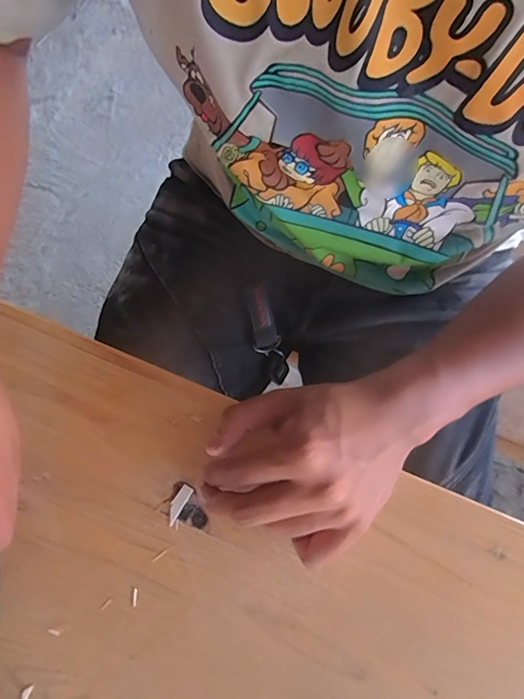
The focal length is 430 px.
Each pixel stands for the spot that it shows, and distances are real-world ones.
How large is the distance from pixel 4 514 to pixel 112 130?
138.9 centimetres

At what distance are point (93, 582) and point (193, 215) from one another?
1.111 ft

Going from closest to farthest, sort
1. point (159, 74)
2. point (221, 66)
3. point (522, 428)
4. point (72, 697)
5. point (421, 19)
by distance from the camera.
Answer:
point (421, 19), point (221, 66), point (72, 697), point (522, 428), point (159, 74)

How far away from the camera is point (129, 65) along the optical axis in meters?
1.43

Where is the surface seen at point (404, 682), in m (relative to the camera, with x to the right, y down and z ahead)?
(0.092, 0.216, 0.283)

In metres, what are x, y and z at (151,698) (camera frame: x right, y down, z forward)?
(-0.070, 0.223, 0.278)

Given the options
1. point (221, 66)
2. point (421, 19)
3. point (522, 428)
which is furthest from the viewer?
point (522, 428)

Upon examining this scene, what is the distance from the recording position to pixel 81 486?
1.039 ft

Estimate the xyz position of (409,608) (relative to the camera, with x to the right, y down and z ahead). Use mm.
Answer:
(101, 178, 299)

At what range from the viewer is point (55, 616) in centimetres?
29.2

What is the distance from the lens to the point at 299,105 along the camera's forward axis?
0.27 metres

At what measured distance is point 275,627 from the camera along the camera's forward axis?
29.2 centimetres

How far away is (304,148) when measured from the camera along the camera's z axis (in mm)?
302

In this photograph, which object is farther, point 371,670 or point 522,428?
point 522,428

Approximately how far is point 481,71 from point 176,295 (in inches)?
12.11

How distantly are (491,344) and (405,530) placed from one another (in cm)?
14.8

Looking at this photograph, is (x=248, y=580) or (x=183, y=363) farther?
(x=183, y=363)

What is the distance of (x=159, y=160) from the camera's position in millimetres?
1321

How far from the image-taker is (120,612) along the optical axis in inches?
11.55

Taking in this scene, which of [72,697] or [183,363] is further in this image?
[183,363]

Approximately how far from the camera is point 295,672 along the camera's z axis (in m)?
0.28

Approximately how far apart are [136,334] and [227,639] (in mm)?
275

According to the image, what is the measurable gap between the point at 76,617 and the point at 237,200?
0.35 metres
